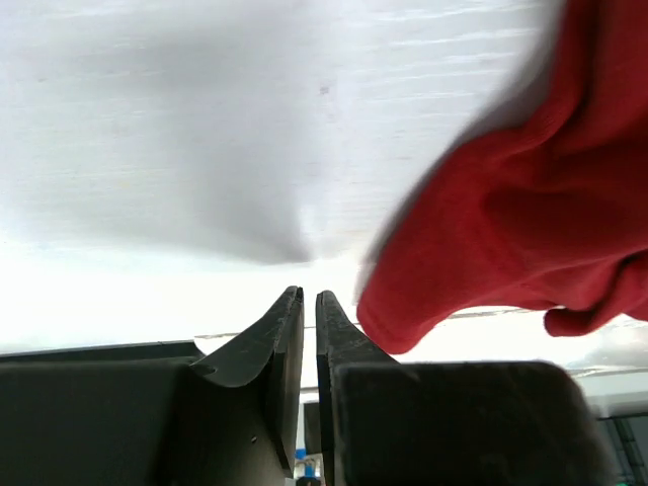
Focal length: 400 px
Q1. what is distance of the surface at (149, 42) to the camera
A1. It's 6.4cm away.

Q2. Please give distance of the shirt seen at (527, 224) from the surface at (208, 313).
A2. About 16.1cm apart.

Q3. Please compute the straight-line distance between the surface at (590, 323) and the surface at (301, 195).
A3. Around 16.2cm, point to point.

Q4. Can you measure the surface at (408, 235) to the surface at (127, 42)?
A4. I get 9.2cm.

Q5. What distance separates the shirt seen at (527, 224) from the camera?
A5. It's 10.3cm away.

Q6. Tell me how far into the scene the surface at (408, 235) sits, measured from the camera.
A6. 12.8cm or so.

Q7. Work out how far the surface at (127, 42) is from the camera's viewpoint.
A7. 6.3cm.

